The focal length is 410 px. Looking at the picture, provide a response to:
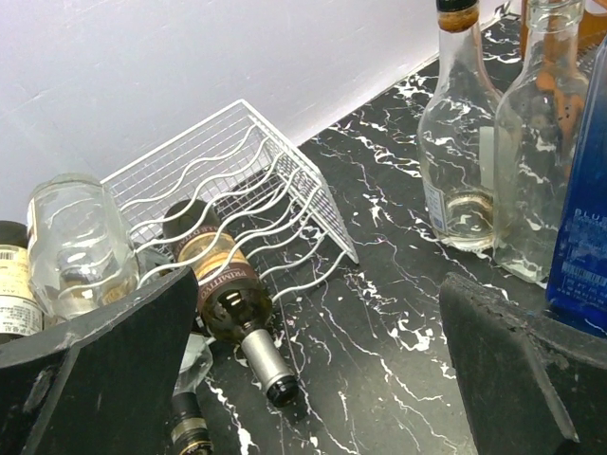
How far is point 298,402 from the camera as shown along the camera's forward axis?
39.0 centimetres

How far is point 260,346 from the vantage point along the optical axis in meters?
0.38

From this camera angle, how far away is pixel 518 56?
2.093 ft

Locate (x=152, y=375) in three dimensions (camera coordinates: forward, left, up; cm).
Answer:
(11.5, 4.2, -4.1)

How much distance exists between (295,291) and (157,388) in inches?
14.24

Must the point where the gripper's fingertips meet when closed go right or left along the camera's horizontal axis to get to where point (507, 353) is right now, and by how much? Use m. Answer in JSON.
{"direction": "right", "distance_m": 0.043}

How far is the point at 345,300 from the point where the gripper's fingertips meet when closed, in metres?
0.31

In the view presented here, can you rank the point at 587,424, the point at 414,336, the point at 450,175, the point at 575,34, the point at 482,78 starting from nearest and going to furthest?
1. the point at 587,424
2. the point at 575,34
3. the point at 482,78
4. the point at 450,175
5. the point at 414,336

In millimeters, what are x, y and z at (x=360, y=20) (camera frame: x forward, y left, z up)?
(641, -91, 326)

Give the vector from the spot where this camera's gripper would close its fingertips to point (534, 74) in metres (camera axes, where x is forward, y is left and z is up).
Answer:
(0.110, -0.146, 0.119)

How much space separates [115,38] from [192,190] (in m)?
0.23

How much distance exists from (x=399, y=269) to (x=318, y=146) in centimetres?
28.1

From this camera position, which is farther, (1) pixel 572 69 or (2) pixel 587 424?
(1) pixel 572 69

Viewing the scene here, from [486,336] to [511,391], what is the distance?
0.02 meters

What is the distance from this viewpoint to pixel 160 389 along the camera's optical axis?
0.12 m

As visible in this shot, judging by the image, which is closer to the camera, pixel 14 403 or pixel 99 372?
pixel 14 403

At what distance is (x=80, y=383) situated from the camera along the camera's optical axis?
82 mm

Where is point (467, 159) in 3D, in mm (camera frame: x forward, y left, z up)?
(349, -142, 59)

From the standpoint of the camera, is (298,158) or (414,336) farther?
(298,158)

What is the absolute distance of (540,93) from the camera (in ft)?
0.86

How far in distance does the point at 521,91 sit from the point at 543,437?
25.8 centimetres

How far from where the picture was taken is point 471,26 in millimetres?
292

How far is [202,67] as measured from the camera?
57.2cm

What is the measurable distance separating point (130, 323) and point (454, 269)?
0.38 meters

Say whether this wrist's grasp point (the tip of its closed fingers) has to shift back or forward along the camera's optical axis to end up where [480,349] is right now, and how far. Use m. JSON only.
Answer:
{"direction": "back", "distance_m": 0.040}

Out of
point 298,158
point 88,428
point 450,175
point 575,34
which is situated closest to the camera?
point 88,428

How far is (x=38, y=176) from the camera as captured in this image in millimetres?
547
